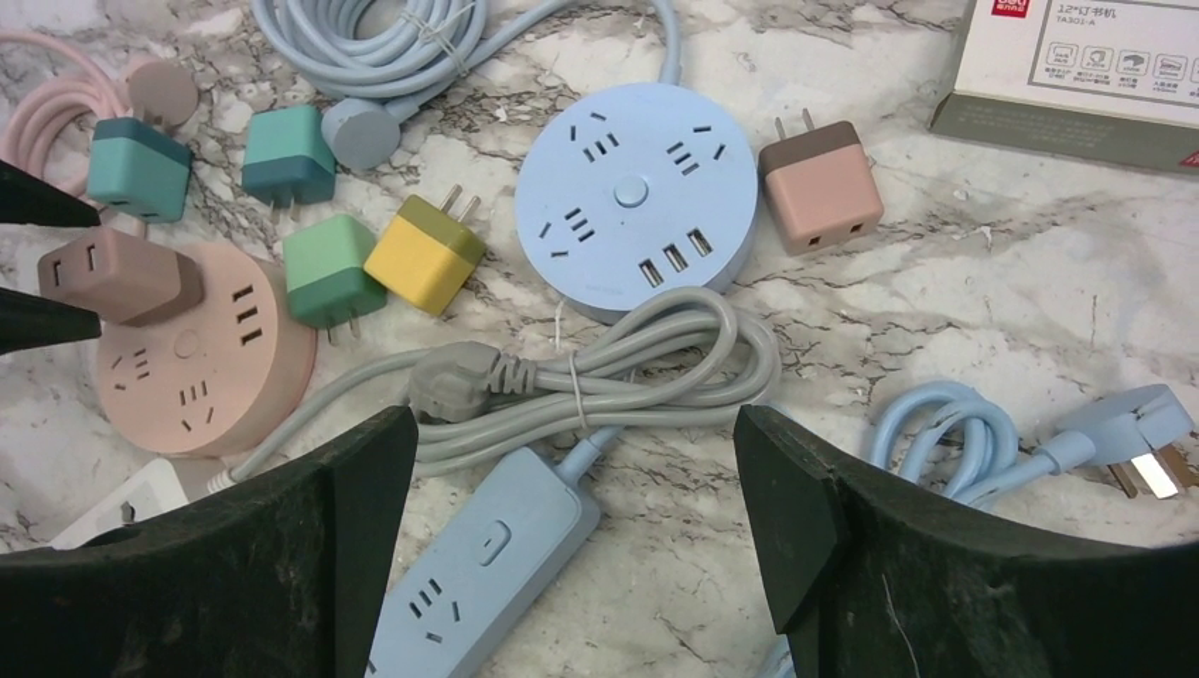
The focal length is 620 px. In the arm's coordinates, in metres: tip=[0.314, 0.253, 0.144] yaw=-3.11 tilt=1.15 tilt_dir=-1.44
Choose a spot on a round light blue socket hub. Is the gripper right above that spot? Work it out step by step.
Round light blue socket hub: pixel (638, 175)
Going straight down, the gripper lands at: (651, 458)
Offset right in the picture ≈ 0.003 m
Offset up in the picture ≈ 0.119 m
Picture right, in the arm's axes = (cos(yaw), sin(yaw)) = (cos(-3.11), sin(-3.11)) = (-1.000, -0.032)
Picture up, in the arm's axes = (-sin(yaw), cos(yaw)) = (0.032, -1.000)
Move = offset right · picture right + offset up · picture up = 0.003 · (-1.000, -0.032) + 0.119 · (0.032, -1.000) = (0.001, -0.119) m
Target = tip + move = (0.314, 0.253) + (0.001, -0.119) = (0.315, 0.134) m
Length of the move = √(0.001² + (-0.119)²) = 0.119 m
Lined up (within 0.02 m)? 0.119 ≥ 0.02, so no
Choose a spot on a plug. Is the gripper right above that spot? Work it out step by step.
Plug: pixel (813, 165)
Going straight down, the gripper lands at: (651, 458)
Offset right in the picture ≈ 0.077 m
Offset up in the picture ≈ 0.116 m
Picture right, in the arm's axes = (cos(yaw), sin(yaw)) = (cos(-3.11), sin(-3.11)) = (-1.000, -0.032)
Picture up, in the arm's axes = (-sin(yaw), cos(yaw)) = (0.032, -1.000)
Move = offset right · picture right + offset up · picture up = 0.077 · (-1.000, -0.032) + 0.116 · (0.032, -1.000) = (-0.073, -0.118) m
Target = tip + move = (0.314, 0.253) + (-0.073, -0.118) = (0.241, 0.135) m
Length of the move = √((-0.073)² + (-0.118)²) = 0.139 m
Lined up (within 0.02 m)? 0.139 ≥ 0.02, so no
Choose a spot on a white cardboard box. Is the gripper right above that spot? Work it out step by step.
White cardboard box: pixel (1072, 78)
Going straight down, the gripper lands at: (651, 458)
Offset right in the picture ≈ 0.173 m
Offset up in the picture ≈ 0.136 m
Picture right, in the arm's axes = (cos(yaw), sin(yaw)) = (cos(-3.11), sin(-3.11)) = (-1.000, -0.032)
Picture up, in the arm's axes = (-sin(yaw), cos(yaw)) = (0.032, -1.000)
Move = offset right · picture right + offset up · picture up = 0.173 · (-1.000, -0.032) + 0.136 · (0.032, -1.000) = (-0.169, -0.142) m
Target = tip + move = (0.314, 0.253) + (-0.169, -0.142) = (0.145, 0.111) m
Length of the move = √((-0.169)² + (-0.142)²) = 0.221 m
Lined up (within 0.02 m)? 0.221 ≥ 0.02, so no
